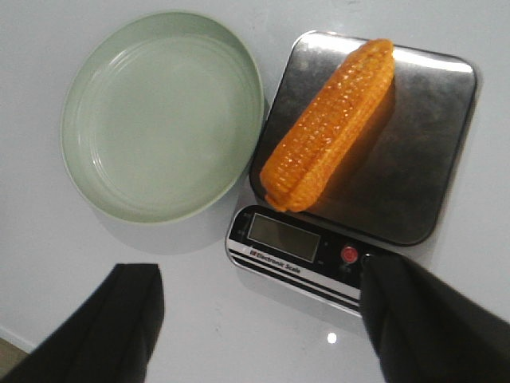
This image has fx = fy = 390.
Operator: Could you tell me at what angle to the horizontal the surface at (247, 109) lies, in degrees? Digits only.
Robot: 26
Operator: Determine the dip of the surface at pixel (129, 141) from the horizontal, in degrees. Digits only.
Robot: 2
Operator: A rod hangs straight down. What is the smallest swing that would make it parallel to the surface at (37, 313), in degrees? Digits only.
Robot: 90
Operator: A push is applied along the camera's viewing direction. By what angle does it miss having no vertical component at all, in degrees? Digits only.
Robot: 73
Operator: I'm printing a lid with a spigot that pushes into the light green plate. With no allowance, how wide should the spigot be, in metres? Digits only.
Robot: 0.186
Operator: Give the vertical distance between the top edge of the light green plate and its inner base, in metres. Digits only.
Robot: 0.018
